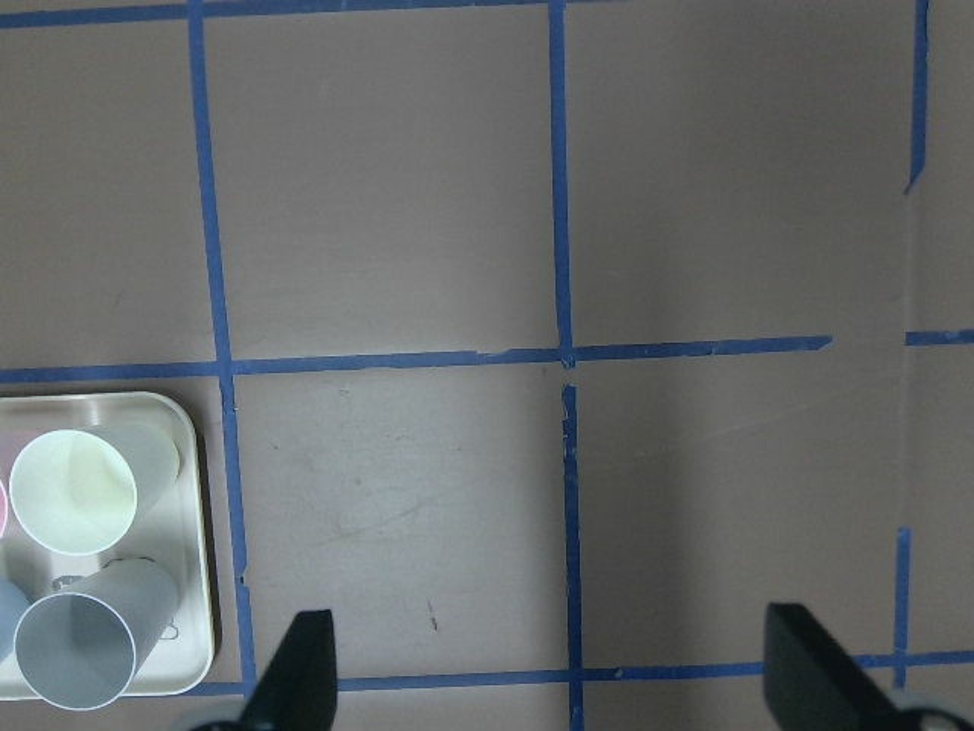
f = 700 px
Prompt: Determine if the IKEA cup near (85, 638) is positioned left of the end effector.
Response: Yes

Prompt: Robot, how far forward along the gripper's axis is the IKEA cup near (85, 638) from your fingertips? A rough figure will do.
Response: About 29 centimetres

